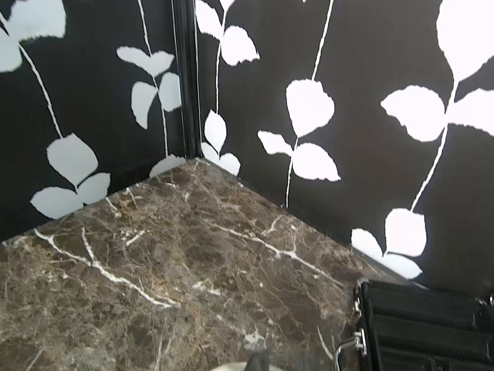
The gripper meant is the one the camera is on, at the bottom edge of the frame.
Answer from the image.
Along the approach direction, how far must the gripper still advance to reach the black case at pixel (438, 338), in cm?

Approx. 21.1 centimetres.

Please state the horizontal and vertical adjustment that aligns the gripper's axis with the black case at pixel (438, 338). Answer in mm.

222 millimetres right; 244 millimetres down.

